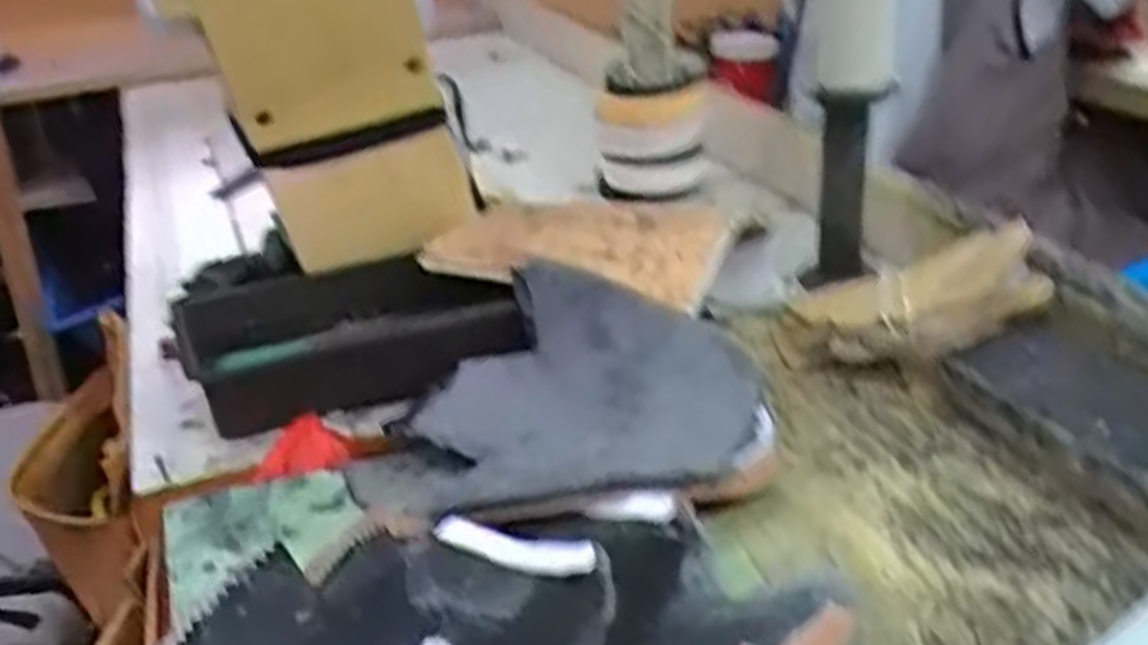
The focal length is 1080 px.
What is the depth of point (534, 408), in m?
0.588
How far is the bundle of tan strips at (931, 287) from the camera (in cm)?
68.8
